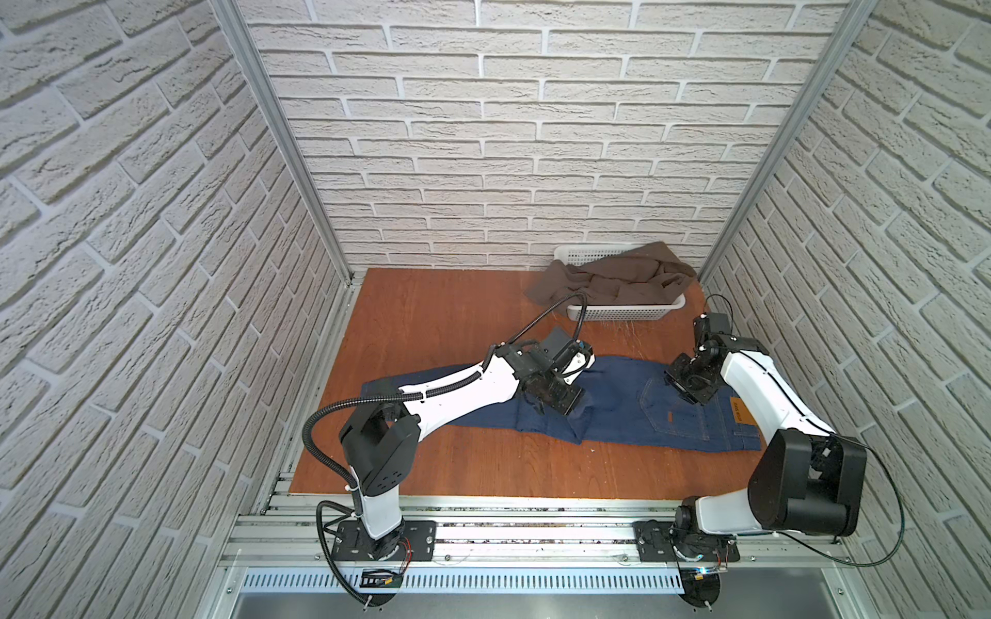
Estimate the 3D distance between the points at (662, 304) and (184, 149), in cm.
111.4
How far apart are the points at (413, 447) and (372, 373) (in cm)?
59.0
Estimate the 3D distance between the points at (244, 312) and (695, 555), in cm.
103.3
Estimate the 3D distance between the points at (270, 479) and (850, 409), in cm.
125.6
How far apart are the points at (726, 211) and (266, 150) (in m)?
1.23
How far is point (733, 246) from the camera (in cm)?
114.6
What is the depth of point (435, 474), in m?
0.84
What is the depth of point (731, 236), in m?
1.12
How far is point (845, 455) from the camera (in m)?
0.43
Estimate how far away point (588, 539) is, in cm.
77.0
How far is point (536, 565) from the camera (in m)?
0.74
